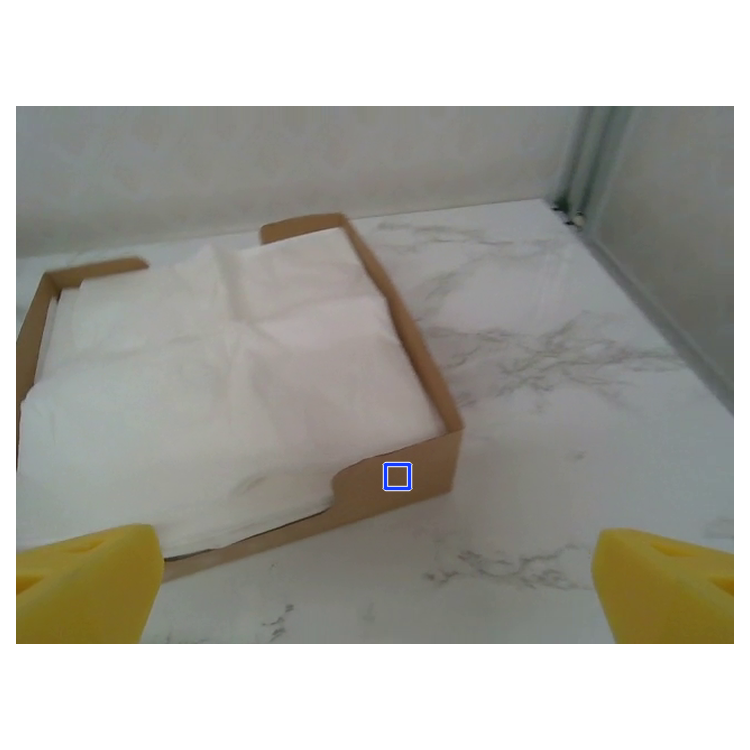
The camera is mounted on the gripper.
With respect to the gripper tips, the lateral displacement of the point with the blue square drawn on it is 9 millimetres right.
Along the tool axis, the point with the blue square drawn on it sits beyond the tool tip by 95 millimetres.
